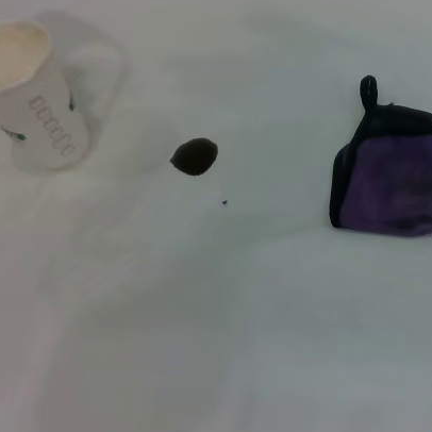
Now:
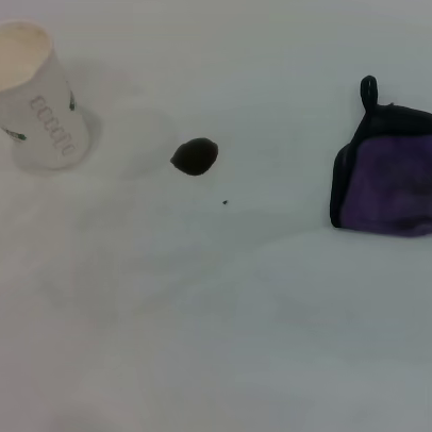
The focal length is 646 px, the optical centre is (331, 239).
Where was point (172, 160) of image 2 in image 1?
[172, 160]
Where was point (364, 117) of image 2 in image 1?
[364, 117]
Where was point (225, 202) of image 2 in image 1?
[224, 203]
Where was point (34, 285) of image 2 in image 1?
[33, 285]
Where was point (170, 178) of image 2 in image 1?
[169, 178]
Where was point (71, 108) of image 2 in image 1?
[71, 108]
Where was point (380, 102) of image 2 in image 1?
[380, 102]
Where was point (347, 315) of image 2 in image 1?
[347, 315]
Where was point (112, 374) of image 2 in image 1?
[111, 374]
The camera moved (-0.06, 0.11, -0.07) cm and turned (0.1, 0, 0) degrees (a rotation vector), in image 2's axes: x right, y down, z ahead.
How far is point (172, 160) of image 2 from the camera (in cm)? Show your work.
Same point in image 1: (172, 160)
Lens distortion: small
With the camera's turn undone = (172, 160) rotated by (-0.1, 0, 0) degrees = (172, 161)
Parallax in y = 161 - 160 = 1 px, too small to triangulate
Depth by eye ≈ 61.9 cm
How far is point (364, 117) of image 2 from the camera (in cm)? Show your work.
Same point in image 1: (364, 117)
Lens distortion: small
With the camera's turn undone = (364, 117) rotated by (-0.1, 0, 0) degrees = (364, 118)
Parallax in y = 118 - 117 = 1 px, too small to triangulate
Depth by eye ≈ 60.3 cm
